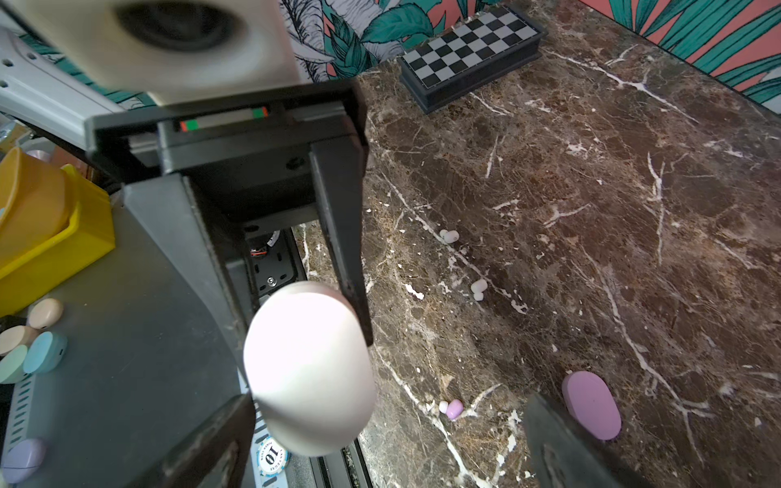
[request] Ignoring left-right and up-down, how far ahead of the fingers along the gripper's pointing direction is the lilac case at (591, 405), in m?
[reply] Approx. 0.120 meters.
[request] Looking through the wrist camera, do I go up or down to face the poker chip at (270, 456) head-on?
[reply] Down.
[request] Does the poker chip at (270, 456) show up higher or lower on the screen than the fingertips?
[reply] Lower.
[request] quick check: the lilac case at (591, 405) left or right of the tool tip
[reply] Right.
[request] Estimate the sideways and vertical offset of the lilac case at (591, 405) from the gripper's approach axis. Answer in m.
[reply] Right 0.212 meters, then down 0.169 meters.
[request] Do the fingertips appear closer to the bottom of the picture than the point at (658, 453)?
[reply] No.
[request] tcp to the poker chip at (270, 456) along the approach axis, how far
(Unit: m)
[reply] Approx. 0.129 meters.
